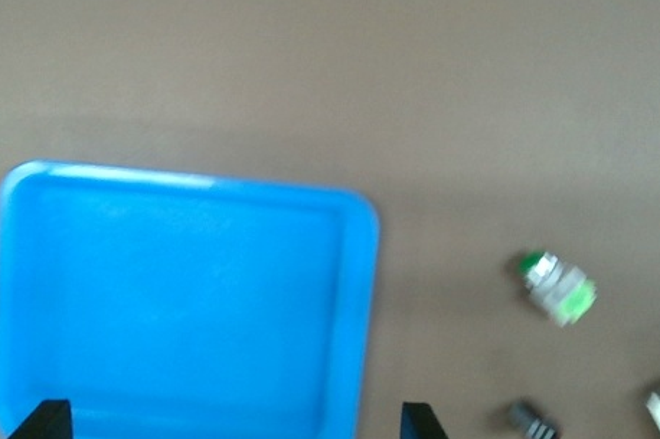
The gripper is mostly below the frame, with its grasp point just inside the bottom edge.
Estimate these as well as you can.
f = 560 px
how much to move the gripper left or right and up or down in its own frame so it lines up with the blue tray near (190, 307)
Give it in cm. 6.5 centimeters left, then 4.7 centimeters down
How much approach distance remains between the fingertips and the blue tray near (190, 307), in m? 0.352 meters
